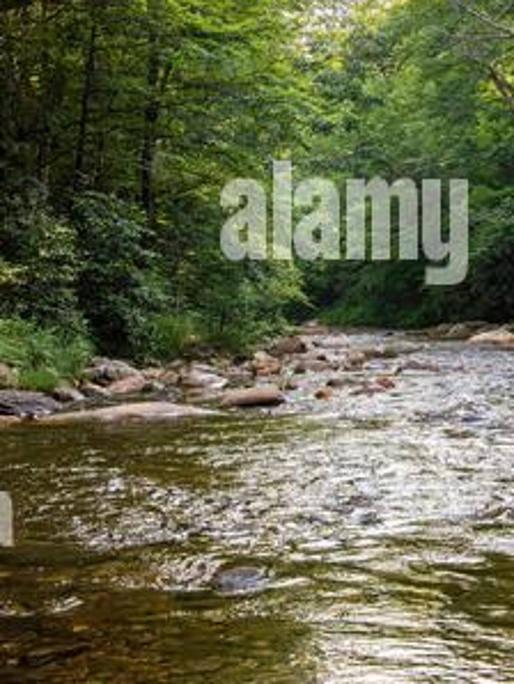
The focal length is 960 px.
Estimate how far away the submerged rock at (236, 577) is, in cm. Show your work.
Edge pixels: (211, 582), (268, 577)
Real size ≈ 20.8 cm
Apparent size = √((268 − 211)² + (582 − 577)²) = 57 px
Distance from the camera = focal length × real size / apparent size = 960 × 20.8 / 57 = 350.3 cm
